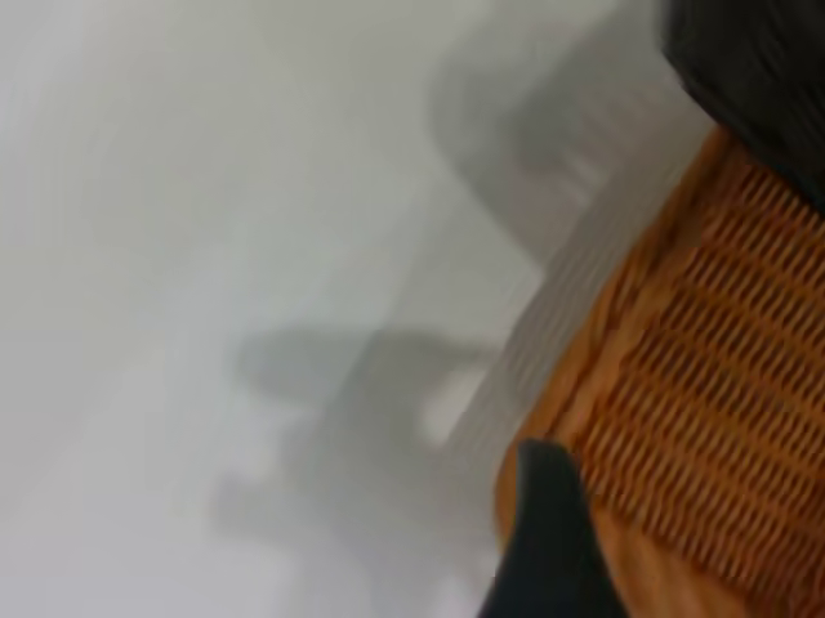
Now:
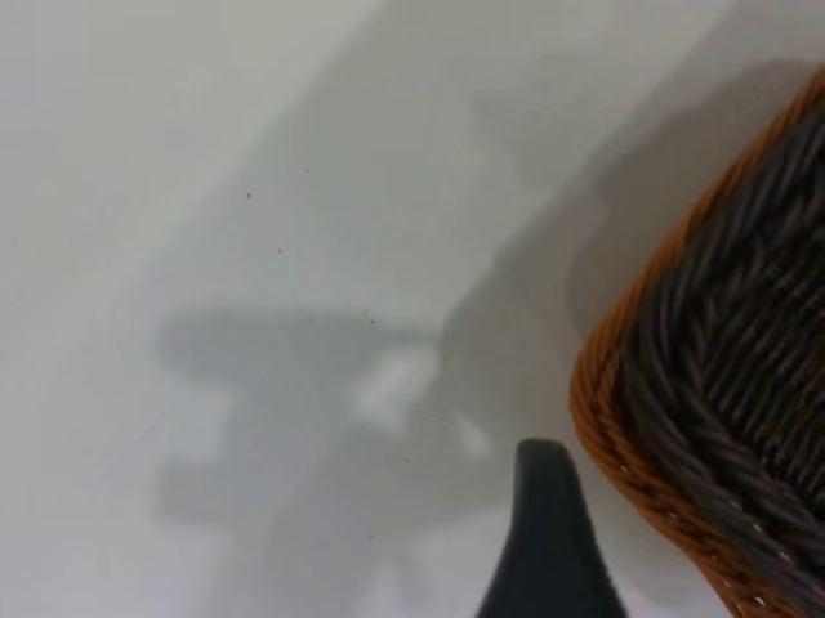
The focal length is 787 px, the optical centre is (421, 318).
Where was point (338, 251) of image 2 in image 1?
[263, 366]
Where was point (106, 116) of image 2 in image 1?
[10, 267]
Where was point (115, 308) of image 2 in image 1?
[43, 459]
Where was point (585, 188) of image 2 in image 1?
[510, 262]
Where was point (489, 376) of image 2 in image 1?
[436, 471]
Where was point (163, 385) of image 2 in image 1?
[101, 531]
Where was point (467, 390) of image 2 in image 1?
[416, 489]
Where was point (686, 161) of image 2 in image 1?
[611, 218]
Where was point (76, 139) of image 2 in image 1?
out of view
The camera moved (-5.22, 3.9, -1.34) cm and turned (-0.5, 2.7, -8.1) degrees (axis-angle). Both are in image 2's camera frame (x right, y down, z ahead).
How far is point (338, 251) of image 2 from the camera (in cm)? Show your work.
Same point in image 1: (263, 366)
Lens distortion: small
Without the rotation = (263, 366) rotated by (0.5, -2.7, 8.1) degrees = (219, 334)
Shift in x = 219 - 338 = -119 px
Pixels from centre = 219 - 421 = -202 px
Depth = (focal length * move right - pixels from centre * move ahead) / shift = (787 * (-5.22) - (-202) * (-1.34)) / (-119) = (-4108.14 - 270.68) / (-119) = -4378.82 / (-119) = 36.8 cm
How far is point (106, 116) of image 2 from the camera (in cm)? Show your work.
Same point in image 1: (10, 267)
Lens distortion: small
Without the rotation = (10, 267) rotated by (0.5, -2.7, 8.1) degrees = (-27, 197)
Shift in x = -27 - 106 = -133 px
Pixels from centre = -27 - 421 = -448 px
Depth = (focal length * move right - pixels from centre * move ahead) / shift = (787 * (-5.22) - (-448) * (-1.34)) / (-133) = (-4108.14 - 600.32) / (-133) = -4708.46 / (-133) = 35.4 cm
